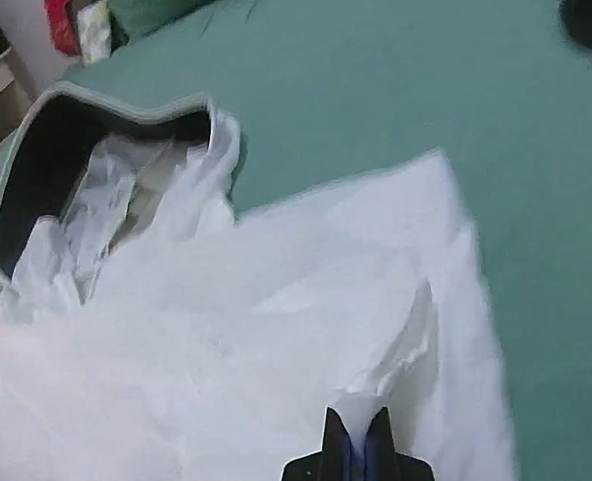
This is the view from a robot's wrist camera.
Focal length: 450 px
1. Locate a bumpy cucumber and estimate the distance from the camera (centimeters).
not in this picture
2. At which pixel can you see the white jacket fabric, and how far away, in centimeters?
[401, 349], 15.1 cm
